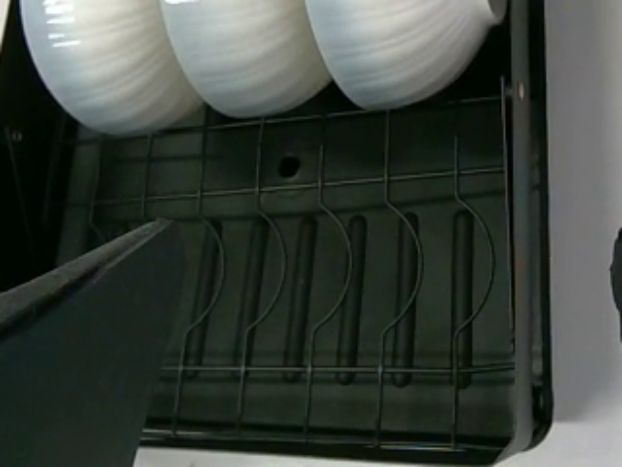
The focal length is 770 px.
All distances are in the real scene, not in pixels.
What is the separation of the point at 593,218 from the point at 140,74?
0.775 ft

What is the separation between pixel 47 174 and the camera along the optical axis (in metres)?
0.467

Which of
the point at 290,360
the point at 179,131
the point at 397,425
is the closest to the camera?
the point at 397,425

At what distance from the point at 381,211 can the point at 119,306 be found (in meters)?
0.291

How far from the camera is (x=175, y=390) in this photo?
1.437ft

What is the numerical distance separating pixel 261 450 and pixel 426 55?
0.188m

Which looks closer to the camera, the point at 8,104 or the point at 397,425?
the point at 397,425

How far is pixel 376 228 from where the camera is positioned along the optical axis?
40.8 cm

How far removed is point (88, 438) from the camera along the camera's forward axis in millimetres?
119

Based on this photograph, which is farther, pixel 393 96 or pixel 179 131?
pixel 179 131

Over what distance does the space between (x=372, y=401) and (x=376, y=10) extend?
7.64 inches

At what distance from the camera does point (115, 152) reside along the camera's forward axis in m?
0.487

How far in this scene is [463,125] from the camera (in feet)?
1.296

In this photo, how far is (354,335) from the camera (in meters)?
0.402

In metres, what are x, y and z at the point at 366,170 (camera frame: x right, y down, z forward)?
(0.031, -0.035, 0.417)

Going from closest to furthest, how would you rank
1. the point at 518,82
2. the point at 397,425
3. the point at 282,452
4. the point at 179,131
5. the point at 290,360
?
the point at 518,82 → the point at 282,452 → the point at 397,425 → the point at 290,360 → the point at 179,131

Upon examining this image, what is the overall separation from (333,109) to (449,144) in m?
0.073

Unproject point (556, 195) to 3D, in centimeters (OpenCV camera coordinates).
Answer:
(13.0, -2.0, 39.5)

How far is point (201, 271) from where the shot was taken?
449mm

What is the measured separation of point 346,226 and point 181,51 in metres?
0.133

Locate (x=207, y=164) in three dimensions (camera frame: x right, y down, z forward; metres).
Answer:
(-0.060, -0.041, 0.462)

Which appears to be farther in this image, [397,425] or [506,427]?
[397,425]

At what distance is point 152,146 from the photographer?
478 mm
